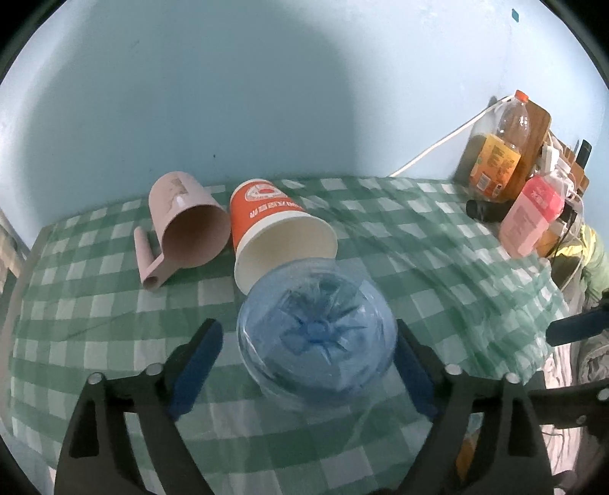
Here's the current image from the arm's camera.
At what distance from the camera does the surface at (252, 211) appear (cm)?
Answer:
about 18.1 centimeters
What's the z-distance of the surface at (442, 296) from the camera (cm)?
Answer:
about 22.5 centimeters
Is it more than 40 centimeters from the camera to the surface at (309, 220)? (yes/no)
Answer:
no
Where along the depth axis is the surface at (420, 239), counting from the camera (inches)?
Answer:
about 11.1 inches
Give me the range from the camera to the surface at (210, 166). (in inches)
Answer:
about 11.7 inches
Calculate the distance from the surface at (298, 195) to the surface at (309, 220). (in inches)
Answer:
about 6.5 inches
